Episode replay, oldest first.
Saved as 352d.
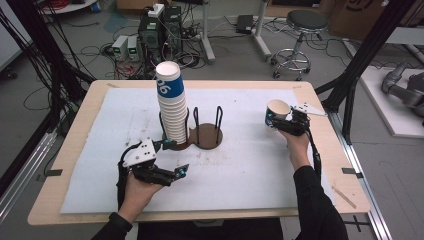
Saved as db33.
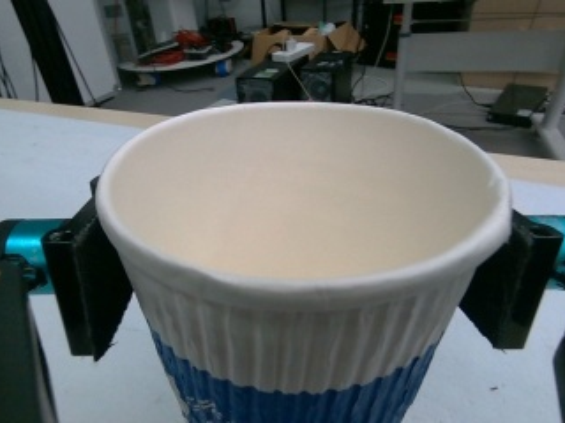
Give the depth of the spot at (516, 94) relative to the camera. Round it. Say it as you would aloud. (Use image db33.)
Two hundred centimetres.
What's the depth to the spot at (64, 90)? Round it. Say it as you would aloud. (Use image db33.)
One hundred twenty-five centimetres.
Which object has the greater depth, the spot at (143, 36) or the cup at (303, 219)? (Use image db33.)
The spot at (143, 36).
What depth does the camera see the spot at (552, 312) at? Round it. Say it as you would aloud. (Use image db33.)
Eighteen centimetres.
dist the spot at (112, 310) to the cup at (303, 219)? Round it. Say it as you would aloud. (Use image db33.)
Five centimetres.
